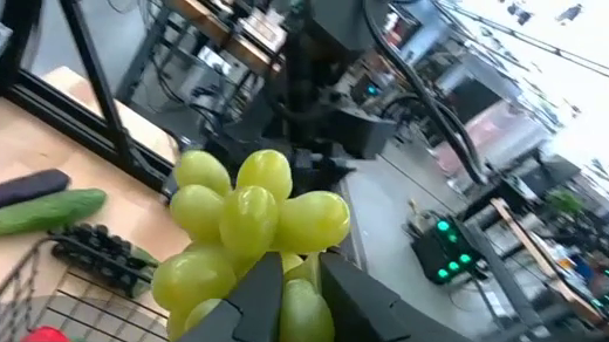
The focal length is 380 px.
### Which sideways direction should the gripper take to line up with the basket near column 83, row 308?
left

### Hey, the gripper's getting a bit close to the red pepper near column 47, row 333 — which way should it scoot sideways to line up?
left

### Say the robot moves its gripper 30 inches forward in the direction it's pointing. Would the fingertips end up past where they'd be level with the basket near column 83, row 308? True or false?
true

